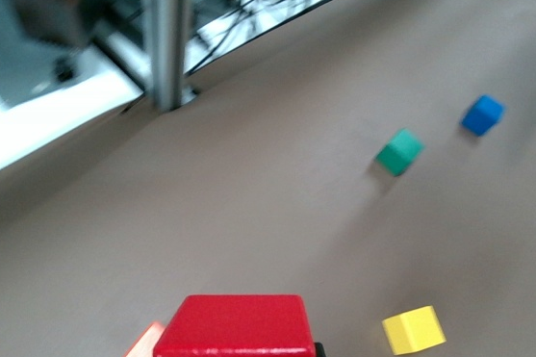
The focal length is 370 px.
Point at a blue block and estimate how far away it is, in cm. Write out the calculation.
Position in the image: (486, 113)
Opposite edges: (472, 131), (495, 100)
Apparent span = √((495 − 472)² + (131 − 100)²) = 39 px
Actual span ≈ 6.9 cm
Distance = focal length × actual span ÷ apparent span = 370 × 6.9 ÷ 39 = 65.5 cm
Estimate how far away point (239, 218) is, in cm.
52.6
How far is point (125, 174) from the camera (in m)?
0.511
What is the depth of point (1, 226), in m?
0.443
